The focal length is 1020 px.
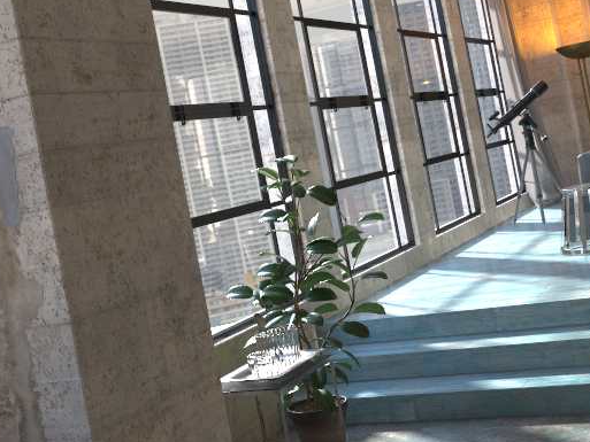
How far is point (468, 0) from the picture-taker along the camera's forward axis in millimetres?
11828

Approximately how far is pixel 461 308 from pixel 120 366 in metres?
3.05

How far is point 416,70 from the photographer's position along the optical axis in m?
9.63

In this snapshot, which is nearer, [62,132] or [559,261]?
[62,132]

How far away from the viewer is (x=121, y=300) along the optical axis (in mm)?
3760

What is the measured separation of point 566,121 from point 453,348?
7.87 m

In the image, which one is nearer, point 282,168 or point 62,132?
point 62,132

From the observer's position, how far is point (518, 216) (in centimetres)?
1158

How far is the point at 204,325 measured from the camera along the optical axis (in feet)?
14.0

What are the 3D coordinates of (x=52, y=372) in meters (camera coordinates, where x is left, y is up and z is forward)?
(0.85, -0.53, 3.54)

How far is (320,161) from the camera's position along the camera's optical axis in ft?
23.2

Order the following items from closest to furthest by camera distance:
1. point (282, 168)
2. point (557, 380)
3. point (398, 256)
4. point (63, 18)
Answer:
point (63, 18)
point (557, 380)
point (282, 168)
point (398, 256)

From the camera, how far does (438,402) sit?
5582 millimetres

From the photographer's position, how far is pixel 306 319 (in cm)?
515

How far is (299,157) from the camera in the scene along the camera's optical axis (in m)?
6.77

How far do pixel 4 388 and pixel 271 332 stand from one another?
5.31ft

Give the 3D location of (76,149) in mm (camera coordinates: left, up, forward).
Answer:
(789, 256, 3633)

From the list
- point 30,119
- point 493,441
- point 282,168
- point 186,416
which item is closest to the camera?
point 30,119

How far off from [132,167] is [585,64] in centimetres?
1058

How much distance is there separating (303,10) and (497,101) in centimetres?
546

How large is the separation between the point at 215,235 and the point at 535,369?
6.19 feet

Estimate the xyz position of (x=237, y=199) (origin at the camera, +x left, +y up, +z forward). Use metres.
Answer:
(0.34, 0.13, 6.06)

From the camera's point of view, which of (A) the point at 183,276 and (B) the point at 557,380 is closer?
(A) the point at 183,276
